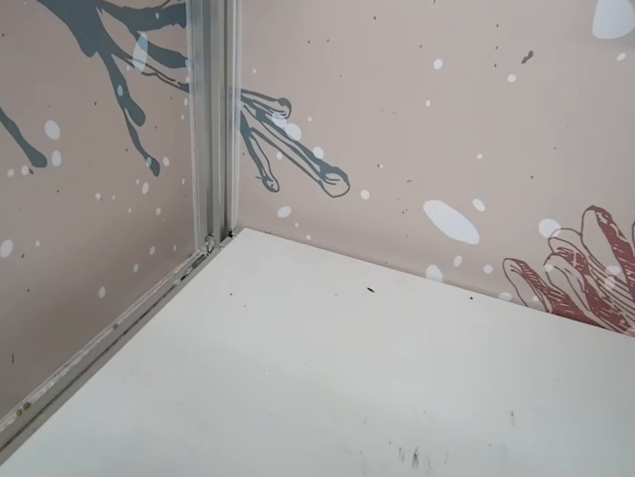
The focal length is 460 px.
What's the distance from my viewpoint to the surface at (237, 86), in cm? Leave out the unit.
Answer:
51.4
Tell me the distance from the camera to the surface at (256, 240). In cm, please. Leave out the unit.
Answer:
52.0
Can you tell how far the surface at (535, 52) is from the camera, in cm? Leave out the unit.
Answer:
43.0
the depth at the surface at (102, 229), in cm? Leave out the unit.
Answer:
40.8
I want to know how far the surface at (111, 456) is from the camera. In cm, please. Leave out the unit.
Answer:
27.3
